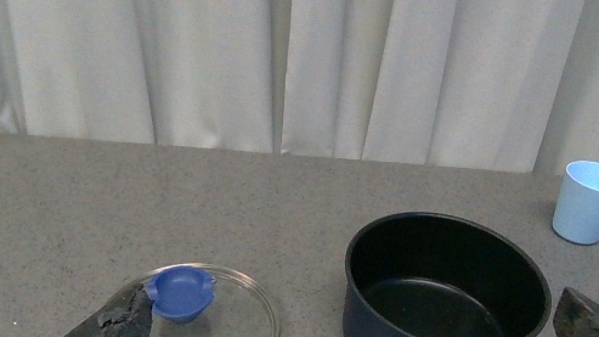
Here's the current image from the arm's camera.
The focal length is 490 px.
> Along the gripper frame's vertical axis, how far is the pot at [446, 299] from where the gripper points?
Down: 24.7 cm.
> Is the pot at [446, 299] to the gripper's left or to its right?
Right.
